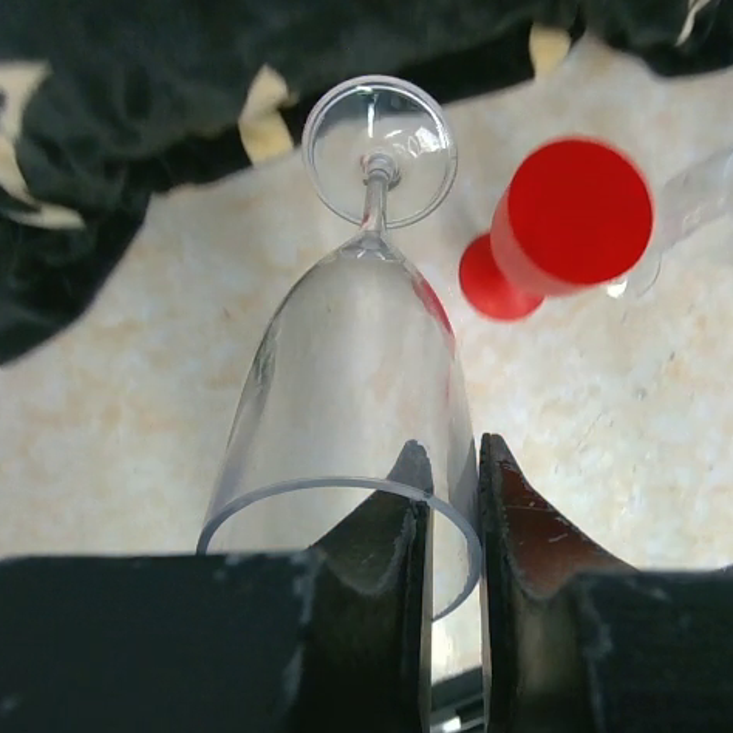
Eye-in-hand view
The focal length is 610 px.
If this picture were projected onto a screen, which side would the red cup be on for the audience in front: left or right?
A: left B: right
B: right
If the camera had to dodge the red cup, which way should it dodge, left or right?
A: right B: left
B: left
